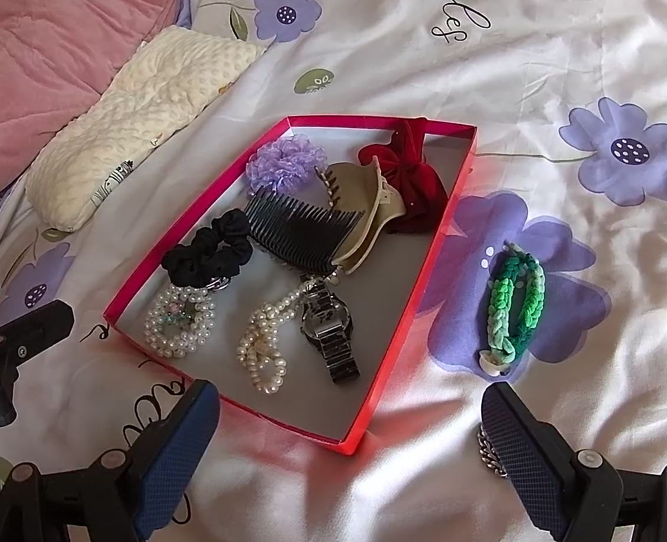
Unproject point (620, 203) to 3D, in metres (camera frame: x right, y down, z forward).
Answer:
(0.254, -0.063, 0.245)

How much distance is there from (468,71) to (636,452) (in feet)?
1.319

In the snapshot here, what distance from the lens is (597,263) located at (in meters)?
0.212

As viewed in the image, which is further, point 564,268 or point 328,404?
point 564,268

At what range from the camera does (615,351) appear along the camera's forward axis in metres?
0.162

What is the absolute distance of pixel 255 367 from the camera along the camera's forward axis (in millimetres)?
199

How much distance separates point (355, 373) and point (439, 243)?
10.0 cm

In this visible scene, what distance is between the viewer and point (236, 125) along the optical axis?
1.445 feet

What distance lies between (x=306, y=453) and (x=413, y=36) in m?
0.496

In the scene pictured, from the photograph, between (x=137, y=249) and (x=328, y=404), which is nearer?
(x=328, y=404)

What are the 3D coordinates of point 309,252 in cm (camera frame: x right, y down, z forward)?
(-1.6, -1.2, 24.0)

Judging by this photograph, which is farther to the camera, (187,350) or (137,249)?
(137,249)

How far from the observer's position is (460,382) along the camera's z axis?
182 millimetres

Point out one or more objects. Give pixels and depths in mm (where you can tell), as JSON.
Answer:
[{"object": "black scrunchie", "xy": [210, 258], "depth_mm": 236}, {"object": "black hair comb", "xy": [302, 234], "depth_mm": 254}, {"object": "green braided bracelet", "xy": [514, 305]}, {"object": "looped pearl strand", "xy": [265, 346]}, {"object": "lilac ruffled scrunchie", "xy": [284, 163], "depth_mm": 302}, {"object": "dark red bow", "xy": [414, 181], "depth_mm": 265}]

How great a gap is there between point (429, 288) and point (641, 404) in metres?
0.153

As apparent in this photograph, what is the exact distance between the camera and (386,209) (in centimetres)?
25.0

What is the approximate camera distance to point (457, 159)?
0.290 m

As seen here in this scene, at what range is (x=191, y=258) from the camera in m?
0.229
